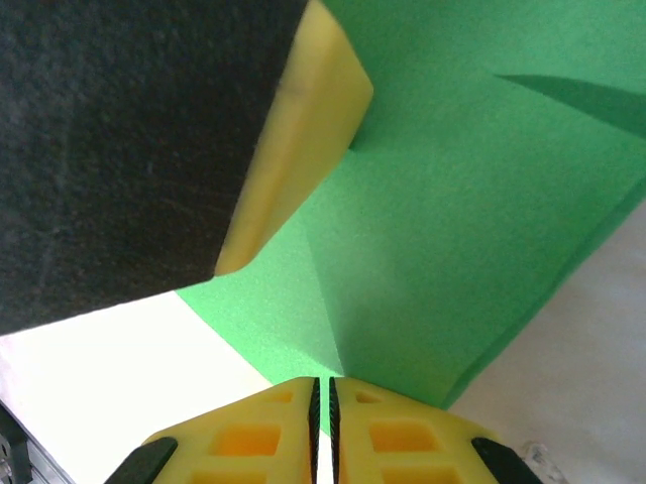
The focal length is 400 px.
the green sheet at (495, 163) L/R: Right
